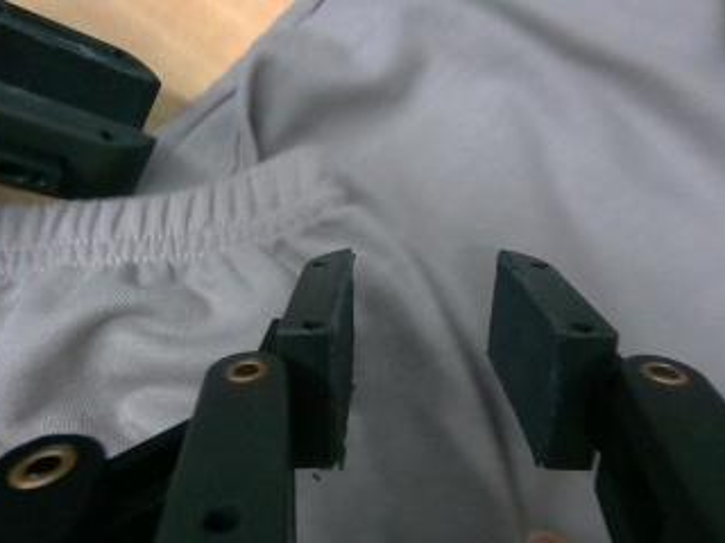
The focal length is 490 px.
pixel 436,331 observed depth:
114 mm.
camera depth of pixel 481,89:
164 mm.
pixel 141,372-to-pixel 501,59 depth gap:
57 mm.
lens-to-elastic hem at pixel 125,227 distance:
137 mm.
